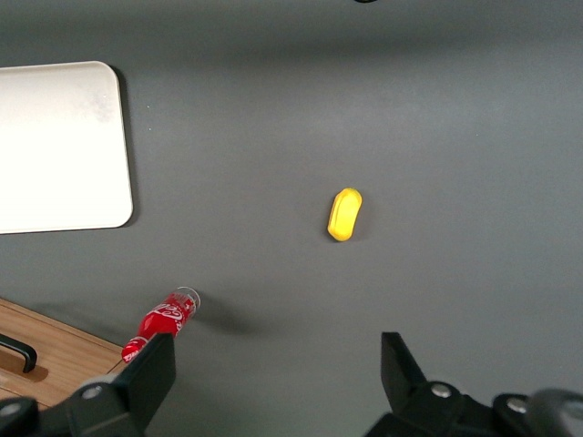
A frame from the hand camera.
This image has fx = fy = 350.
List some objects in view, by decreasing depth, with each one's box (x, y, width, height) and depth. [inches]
1. white tray: [0, 62, 132, 172]; 22.5 in
2. wooden box: [0, 300, 124, 109]; 21.5 in
3. red soda bottle: [122, 287, 78, 75]; 21.4 in
4. yellow plastic object: [328, 188, 34, 53]; 21.0 in

